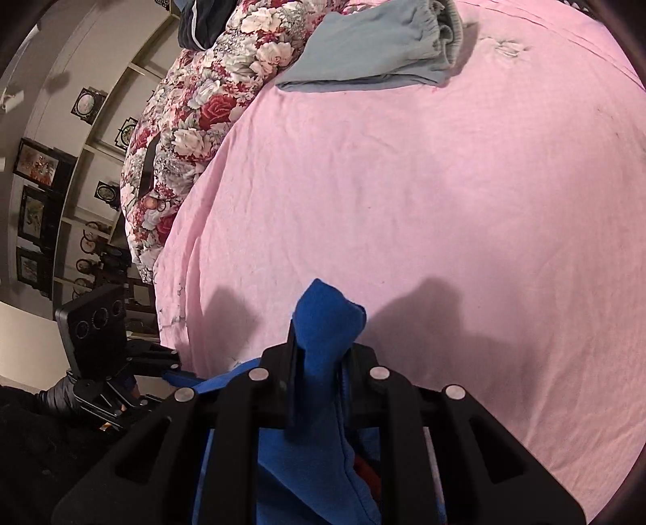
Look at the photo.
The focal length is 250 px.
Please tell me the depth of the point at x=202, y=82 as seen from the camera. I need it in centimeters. About 33.0 cm
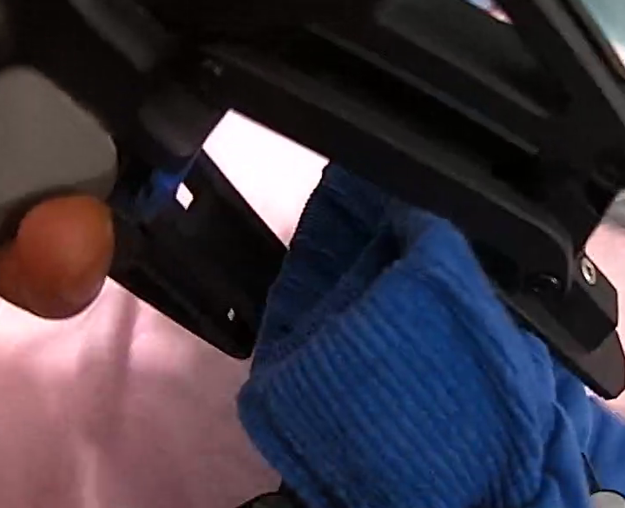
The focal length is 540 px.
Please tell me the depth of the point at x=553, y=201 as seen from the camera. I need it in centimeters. About 8.0 cm
